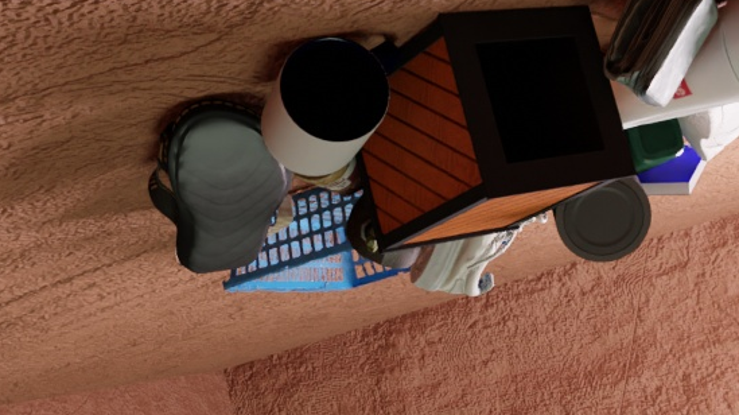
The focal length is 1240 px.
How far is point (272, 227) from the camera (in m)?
1.22
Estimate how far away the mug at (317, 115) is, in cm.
91.4
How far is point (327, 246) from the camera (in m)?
1.47
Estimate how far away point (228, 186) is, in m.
1.02
